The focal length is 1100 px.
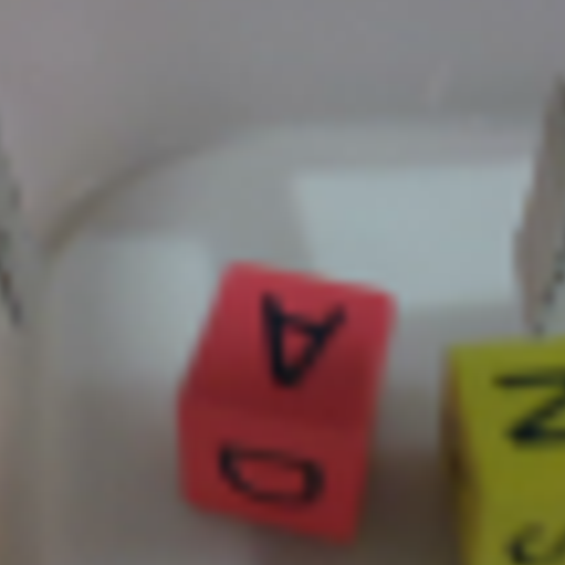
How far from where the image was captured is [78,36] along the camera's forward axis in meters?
0.26

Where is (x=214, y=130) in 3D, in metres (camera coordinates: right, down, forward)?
(-0.018, -0.041, 0.296)

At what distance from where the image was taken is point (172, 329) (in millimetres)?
260

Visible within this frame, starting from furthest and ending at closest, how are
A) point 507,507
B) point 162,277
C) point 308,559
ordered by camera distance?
1. point 162,277
2. point 308,559
3. point 507,507

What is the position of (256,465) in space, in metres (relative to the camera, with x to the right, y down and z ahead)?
(-0.005, 0.035, 0.208)

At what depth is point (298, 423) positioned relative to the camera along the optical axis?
7.70 inches

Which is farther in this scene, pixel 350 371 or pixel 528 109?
pixel 528 109

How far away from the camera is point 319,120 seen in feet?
1.00

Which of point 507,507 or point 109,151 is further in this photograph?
point 109,151

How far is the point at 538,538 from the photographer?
0.662 ft

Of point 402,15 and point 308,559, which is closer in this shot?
point 308,559

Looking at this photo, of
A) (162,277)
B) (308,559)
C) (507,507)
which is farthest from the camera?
(162,277)

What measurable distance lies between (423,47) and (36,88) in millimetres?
103

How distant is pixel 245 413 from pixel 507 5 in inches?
5.81

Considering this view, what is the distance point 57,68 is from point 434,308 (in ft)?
0.35

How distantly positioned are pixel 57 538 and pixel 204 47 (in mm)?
128

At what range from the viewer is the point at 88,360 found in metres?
0.25

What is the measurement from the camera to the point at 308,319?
205mm

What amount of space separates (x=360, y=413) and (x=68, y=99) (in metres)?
0.12

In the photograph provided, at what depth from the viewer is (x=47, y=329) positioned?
10.16 inches

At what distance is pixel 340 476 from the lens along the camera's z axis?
20.5 cm

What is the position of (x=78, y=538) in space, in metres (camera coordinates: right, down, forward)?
(-0.041, 0.051, 0.223)

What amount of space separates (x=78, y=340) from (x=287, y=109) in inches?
3.49
